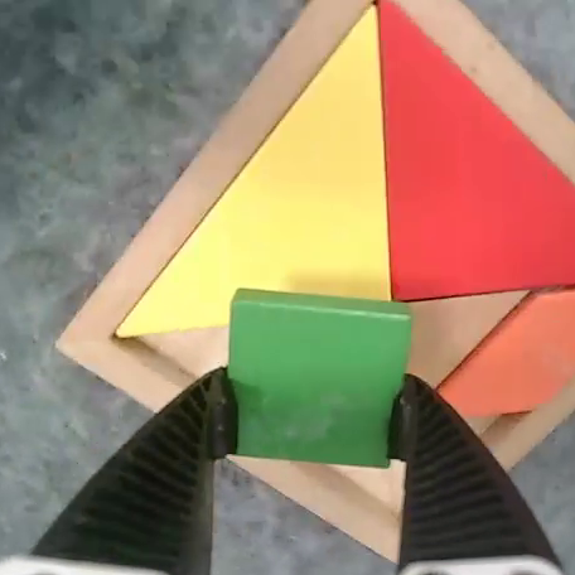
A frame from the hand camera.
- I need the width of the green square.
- Roughly 3.8 centimetres
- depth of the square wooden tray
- Roughly 14.2 centimetres
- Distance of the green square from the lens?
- Roughly 12.4 centimetres
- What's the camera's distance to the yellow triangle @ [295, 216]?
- Roughly 14.6 centimetres
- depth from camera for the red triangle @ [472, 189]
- Roughly 14.8 centimetres
